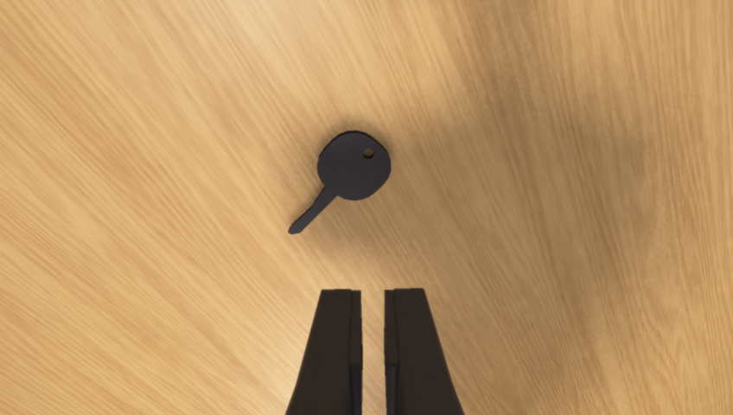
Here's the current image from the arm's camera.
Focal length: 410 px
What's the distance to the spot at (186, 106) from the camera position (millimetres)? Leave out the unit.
140

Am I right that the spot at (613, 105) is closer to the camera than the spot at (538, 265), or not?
Yes

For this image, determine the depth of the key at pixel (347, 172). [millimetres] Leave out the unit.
153

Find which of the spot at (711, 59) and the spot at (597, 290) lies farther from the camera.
spot at (597, 290)

